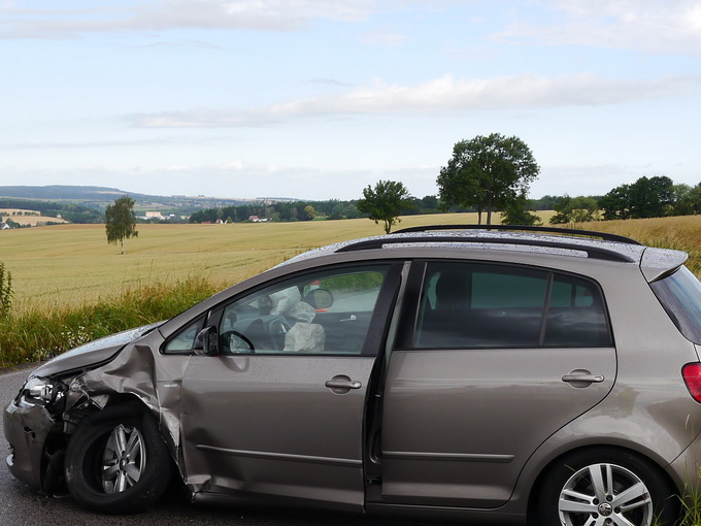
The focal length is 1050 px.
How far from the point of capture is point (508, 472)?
5285mm

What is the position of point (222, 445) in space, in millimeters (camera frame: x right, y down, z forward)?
(-716, 1018, 5763)

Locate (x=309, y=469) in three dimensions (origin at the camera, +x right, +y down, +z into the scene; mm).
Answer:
(-220, 1118, 5572)

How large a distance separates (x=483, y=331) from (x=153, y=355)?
6.36 ft

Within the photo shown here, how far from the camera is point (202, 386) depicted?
5817 mm

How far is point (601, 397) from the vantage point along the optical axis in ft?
16.9

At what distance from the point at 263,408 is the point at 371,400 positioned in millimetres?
640

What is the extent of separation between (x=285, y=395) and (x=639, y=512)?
191 centimetres

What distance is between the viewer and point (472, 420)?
530 cm

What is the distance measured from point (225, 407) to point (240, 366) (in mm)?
244

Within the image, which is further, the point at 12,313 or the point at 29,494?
the point at 12,313

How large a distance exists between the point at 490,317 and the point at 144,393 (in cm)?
205

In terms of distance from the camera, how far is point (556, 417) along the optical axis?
17.0 feet

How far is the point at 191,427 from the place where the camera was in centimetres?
584

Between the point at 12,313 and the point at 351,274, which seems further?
the point at 12,313

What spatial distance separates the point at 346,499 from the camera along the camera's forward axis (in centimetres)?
551

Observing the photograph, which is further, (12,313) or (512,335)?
(12,313)

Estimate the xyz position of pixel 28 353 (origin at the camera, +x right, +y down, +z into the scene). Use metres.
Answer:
(-4.00, 1.13, 12.88)

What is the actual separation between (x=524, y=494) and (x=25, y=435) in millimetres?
3114

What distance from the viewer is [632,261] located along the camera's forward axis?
5439 millimetres

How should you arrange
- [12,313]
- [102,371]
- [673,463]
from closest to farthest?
1. [673,463]
2. [102,371]
3. [12,313]

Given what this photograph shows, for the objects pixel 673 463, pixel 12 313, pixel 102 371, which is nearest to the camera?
pixel 673 463

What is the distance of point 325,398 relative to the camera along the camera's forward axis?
5488 millimetres
